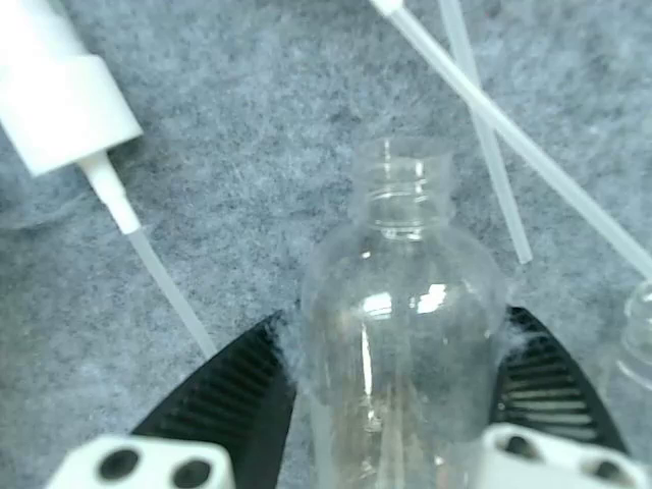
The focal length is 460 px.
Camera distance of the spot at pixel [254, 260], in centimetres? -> Maybe 11.6 cm.
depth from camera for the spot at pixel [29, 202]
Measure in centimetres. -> It's 11.2 cm away.
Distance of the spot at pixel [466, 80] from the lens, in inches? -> 3.7 in or so.
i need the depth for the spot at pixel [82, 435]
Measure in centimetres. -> Close to 14.9 cm.
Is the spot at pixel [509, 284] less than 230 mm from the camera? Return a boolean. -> True
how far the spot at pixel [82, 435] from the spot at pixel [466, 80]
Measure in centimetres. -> I'd say 15.3 cm.
